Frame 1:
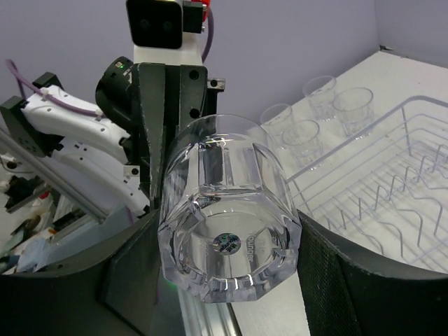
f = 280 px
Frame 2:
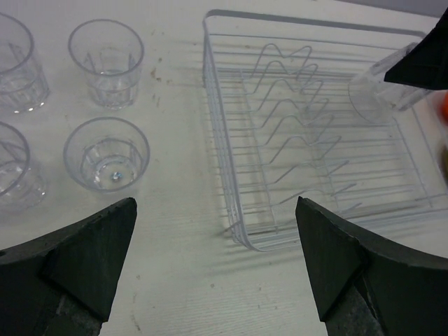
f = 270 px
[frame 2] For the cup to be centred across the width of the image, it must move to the right.
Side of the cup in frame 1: right.
